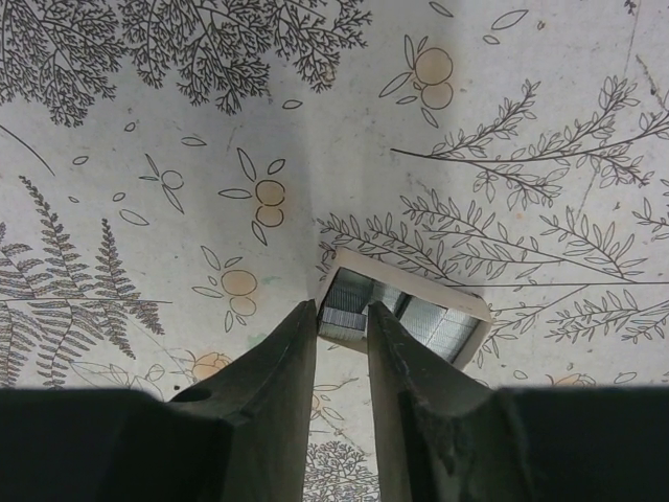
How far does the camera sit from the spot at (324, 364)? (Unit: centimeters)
17.7 cm.

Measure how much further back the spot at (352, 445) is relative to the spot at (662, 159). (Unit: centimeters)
6.7 cm.

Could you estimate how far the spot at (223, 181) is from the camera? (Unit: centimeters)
14.4 cm.

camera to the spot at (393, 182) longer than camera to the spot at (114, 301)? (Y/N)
N.

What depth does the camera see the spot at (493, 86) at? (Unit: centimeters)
12.5 cm.

